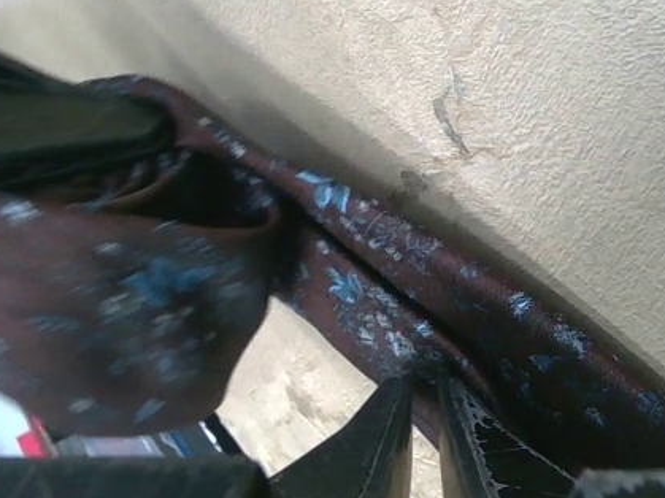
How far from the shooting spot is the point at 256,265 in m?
0.15

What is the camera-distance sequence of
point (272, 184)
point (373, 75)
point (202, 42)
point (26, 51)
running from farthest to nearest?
point (26, 51)
point (202, 42)
point (272, 184)
point (373, 75)

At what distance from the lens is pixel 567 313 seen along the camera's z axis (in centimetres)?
11.9

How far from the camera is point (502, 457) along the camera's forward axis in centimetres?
9.7

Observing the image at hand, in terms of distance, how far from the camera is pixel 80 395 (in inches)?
5.75

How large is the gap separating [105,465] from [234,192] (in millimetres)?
134

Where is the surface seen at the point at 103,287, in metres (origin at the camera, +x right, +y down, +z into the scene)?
(-0.042, 0.007, 0.137)

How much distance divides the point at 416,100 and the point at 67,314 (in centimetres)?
7.7

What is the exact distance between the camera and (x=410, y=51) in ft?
0.40

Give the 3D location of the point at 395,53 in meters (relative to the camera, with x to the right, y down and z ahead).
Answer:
(0.012, -0.036, 0.125)

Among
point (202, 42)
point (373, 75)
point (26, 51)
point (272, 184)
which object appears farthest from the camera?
point (26, 51)

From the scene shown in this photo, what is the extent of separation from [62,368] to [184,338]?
0.076 feet

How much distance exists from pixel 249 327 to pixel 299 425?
0.365 feet

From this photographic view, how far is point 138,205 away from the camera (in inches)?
5.98

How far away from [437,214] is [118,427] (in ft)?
0.26

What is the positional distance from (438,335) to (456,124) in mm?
44

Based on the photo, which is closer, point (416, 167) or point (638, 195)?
point (638, 195)

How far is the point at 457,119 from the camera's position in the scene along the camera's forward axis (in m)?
0.12

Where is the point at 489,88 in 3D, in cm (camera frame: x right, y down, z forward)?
(2.6, -2.6, 11.0)

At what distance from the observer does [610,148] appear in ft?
0.31

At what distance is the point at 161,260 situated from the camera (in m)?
0.14

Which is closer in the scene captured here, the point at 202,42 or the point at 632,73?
the point at 632,73

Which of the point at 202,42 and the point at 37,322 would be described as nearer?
the point at 37,322
